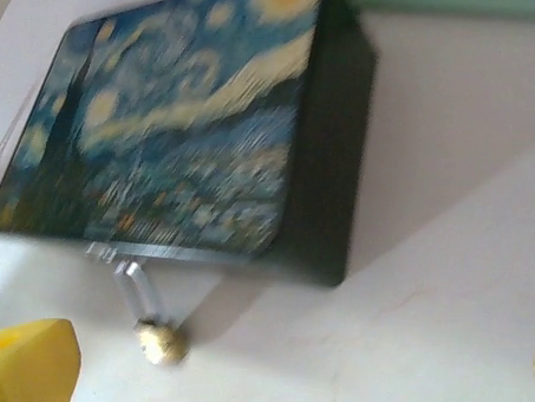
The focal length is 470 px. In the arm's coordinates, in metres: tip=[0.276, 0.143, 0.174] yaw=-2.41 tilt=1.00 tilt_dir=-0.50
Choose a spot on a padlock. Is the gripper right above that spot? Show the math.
Padlock: at (161, 339)
Where the gripper would land: (458, 379)
Offset right in the picture ≈ -0.176 m
Offset up in the picture ≈ 0.024 m
Picture right, in the arm's axes = (cos(yaw), sin(yaw)) = (cos(-2.41), sin(-2.41)) = (-0.744, -0.668)
Picture up, in the arm's axes = (-sin(yaw), cos(yaw)) = (0.668, -0.744)
Move = offset right * picture right + offset up * picture up = -0.176 * (-0.744, -0.668) + 0.024 * (0.668, -0.744) = (0.147, 0.100) m
Goal = tip + move = (0.276, 0.143) + (0.147, 0.100) = (0.423, 0.243) m
Length of the move = sqrt(0.147^2 + 0.100^2) = 0.178 m
Lined up (within 0.02 m)? 0.178 >= 0.02, so no
